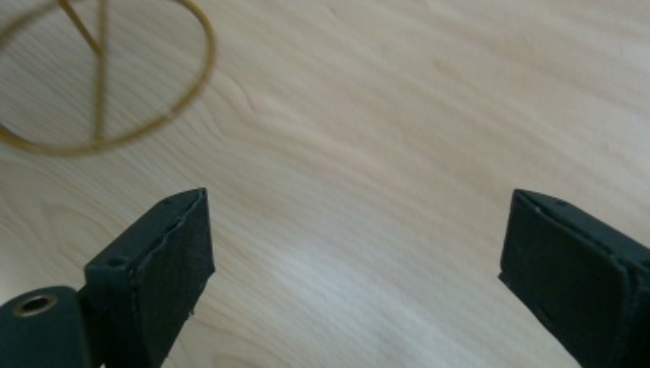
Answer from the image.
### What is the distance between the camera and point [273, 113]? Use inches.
Maybe 9.3 inches.

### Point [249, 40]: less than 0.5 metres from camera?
yep

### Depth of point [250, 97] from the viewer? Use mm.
It's roughly 242 millimetres from the lens.

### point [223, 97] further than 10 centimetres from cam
yep

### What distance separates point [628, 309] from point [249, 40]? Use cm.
Looks like 26.3 centimetres.

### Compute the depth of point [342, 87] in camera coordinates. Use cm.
About 24.6 centimetres.

